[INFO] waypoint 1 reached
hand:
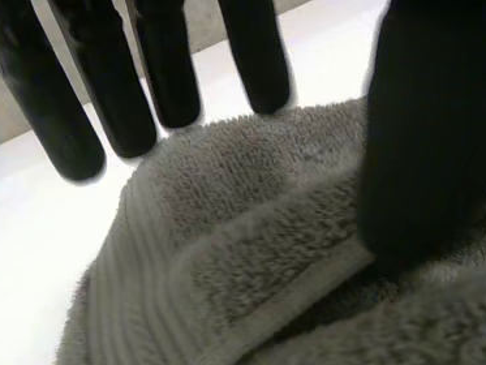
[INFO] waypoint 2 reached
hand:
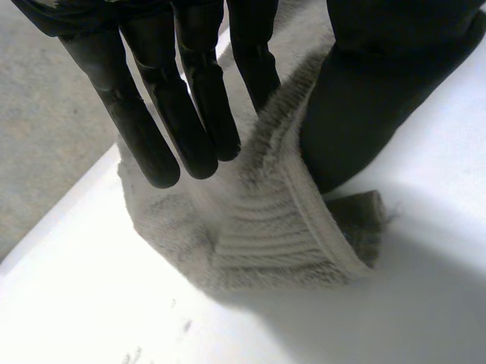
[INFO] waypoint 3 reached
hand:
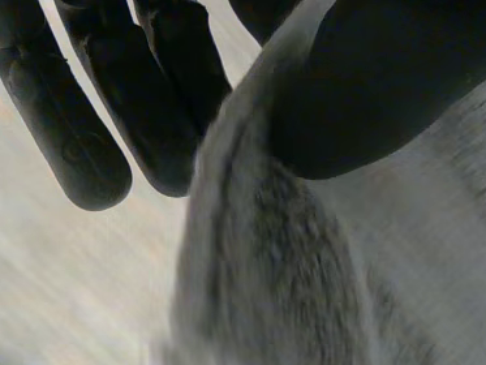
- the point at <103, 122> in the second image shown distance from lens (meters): 0.653
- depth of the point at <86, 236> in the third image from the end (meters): 0.315
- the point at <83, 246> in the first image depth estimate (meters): 0.305
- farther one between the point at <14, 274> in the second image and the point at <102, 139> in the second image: point at <102, 139> in the second image
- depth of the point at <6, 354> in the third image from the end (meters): 0.243
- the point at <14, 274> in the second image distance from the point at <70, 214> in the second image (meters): 0.126
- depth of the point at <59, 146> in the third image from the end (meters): 0.128
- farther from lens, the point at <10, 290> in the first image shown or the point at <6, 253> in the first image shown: point at <6, 253> in the first image shown
